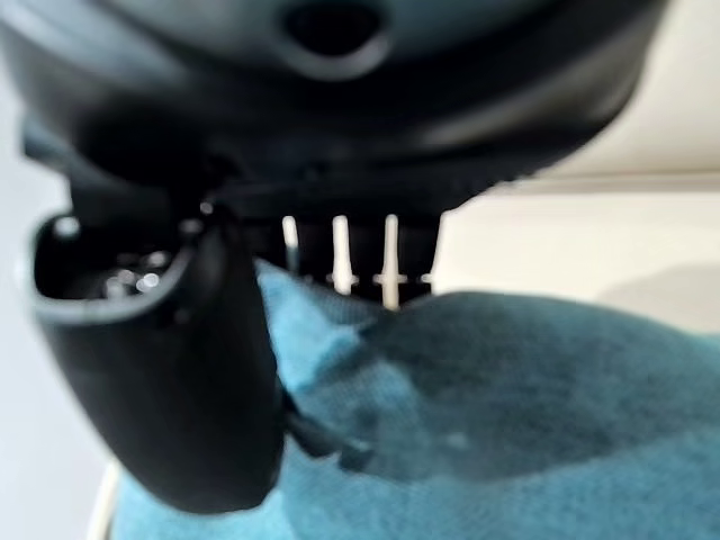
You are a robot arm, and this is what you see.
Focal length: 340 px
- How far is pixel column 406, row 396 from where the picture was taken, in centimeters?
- approx. 10.1 cm
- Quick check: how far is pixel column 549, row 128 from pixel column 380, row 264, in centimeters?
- approx. 8.0 cm
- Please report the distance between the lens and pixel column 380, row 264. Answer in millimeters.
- approx. 135 mm
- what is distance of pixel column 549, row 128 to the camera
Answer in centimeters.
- approx. 6.4 cm
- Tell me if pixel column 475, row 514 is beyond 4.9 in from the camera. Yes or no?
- no
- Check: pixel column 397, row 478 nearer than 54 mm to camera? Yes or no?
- no
